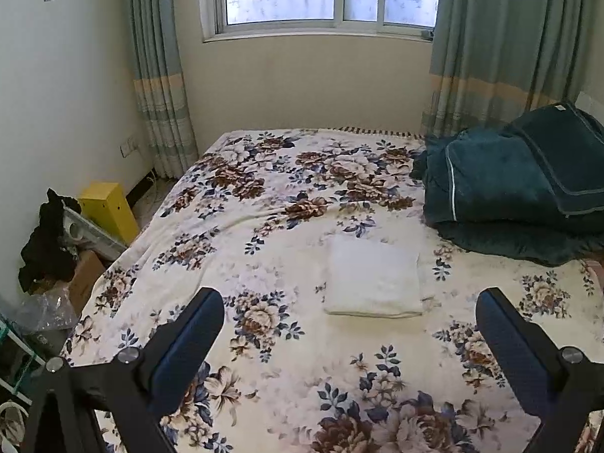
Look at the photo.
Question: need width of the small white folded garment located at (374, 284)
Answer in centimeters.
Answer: 26.4 cm.

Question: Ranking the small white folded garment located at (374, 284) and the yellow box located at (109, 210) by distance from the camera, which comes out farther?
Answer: The yellow box.

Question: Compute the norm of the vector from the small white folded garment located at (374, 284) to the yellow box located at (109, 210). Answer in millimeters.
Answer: 1486 mm.

